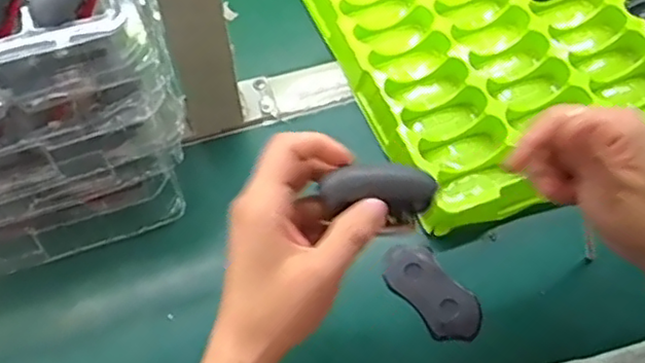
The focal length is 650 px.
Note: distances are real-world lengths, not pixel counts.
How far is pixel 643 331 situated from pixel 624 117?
19.5 centimetres

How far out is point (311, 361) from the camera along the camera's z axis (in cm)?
44.6

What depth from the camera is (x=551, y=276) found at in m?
0.479

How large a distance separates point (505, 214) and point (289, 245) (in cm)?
22.3

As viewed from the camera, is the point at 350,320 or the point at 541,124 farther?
the point at 350,320

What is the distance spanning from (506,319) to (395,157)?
0.149m

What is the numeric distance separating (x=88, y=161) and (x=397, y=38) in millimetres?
270

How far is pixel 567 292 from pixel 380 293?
136 mm

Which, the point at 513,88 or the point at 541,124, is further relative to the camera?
the point at 513,88

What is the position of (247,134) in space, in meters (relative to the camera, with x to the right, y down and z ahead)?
(-0.062, -0.039, 0.543)

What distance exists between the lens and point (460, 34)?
0.568m

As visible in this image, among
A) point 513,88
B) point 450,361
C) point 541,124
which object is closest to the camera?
point 541,124

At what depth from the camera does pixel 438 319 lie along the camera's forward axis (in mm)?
466

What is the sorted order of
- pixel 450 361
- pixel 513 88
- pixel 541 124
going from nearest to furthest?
1. pixel 541 124
2. pixel 450 361
3. pixel 513 88

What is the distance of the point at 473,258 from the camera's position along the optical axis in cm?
48.5

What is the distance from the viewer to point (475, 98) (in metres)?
0.531

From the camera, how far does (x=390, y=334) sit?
0.463m

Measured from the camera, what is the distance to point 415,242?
0.490 m

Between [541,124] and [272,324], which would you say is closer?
[272,324]

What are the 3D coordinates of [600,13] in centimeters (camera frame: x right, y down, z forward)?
(24.0, -14.5, 56.5)

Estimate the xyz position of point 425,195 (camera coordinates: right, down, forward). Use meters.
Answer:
(0.056, 0.008, 0.353)

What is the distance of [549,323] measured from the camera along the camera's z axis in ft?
1.532

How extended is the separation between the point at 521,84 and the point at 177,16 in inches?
11.69
